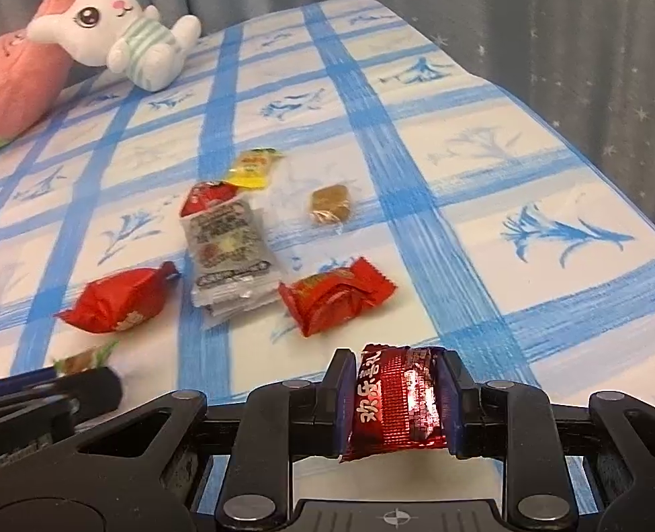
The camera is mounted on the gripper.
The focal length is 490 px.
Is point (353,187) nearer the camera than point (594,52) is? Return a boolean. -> true
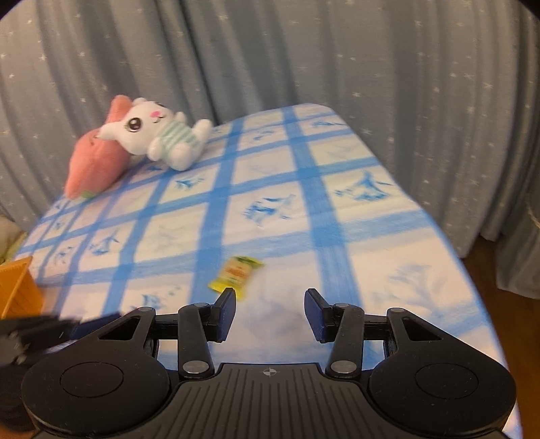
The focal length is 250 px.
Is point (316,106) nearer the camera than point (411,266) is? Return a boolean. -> false
